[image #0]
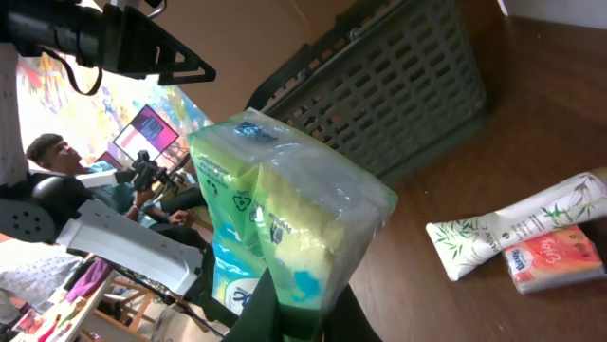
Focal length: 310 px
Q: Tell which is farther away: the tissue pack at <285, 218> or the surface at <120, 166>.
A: the surface at <120, 166>
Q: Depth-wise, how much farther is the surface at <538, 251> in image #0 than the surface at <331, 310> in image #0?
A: 10.1 inches
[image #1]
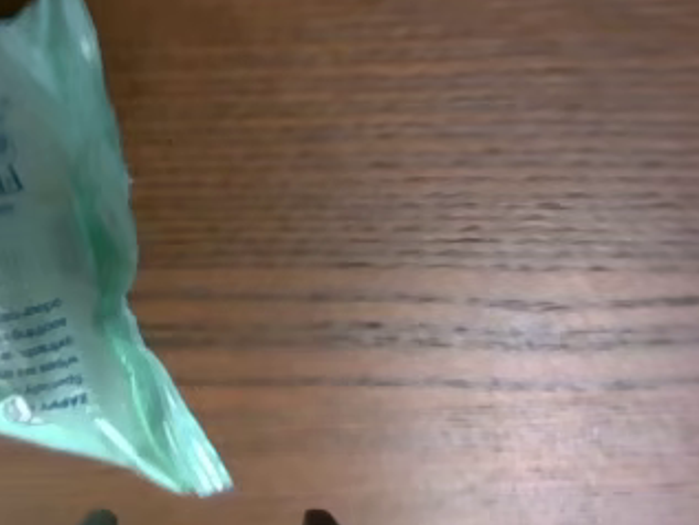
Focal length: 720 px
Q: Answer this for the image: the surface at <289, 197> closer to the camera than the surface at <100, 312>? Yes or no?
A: no
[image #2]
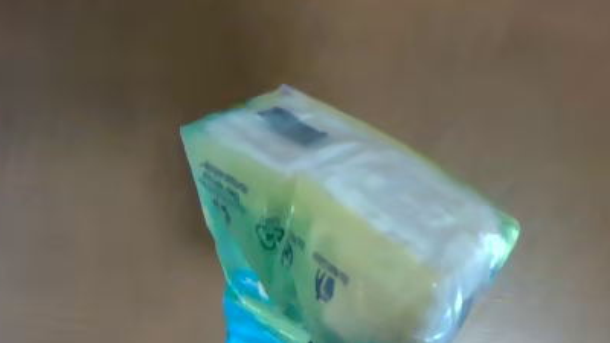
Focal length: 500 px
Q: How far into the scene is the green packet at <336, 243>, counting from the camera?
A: 2.7 inches
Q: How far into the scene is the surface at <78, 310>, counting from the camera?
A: 5.9 inches
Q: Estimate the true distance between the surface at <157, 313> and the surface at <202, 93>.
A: 2.6 inches
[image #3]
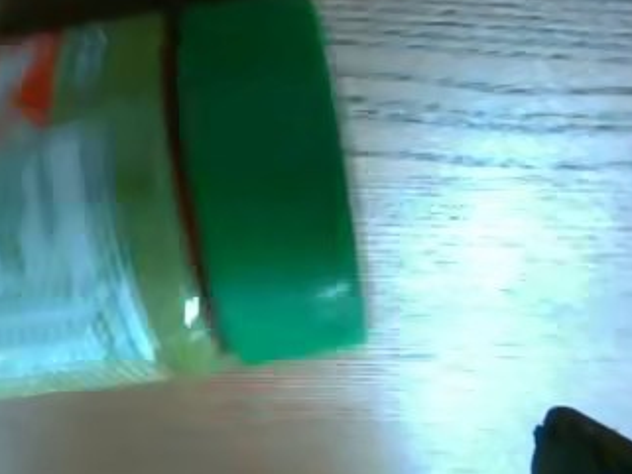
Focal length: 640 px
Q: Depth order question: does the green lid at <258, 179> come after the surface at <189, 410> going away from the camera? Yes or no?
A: no
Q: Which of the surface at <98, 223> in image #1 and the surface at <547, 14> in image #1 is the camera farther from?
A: the surface at <547, 14> in image #1
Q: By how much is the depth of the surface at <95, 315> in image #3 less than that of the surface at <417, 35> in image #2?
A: 2.0 inches
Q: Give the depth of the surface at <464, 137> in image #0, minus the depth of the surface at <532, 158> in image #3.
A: 15.7 inches
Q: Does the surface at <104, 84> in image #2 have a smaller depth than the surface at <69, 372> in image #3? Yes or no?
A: no
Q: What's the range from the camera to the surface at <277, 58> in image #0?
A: 33.2 inches
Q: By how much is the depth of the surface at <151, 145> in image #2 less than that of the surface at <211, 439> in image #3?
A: 3.2 inches
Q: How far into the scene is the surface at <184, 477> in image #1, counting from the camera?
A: 4.6 inches
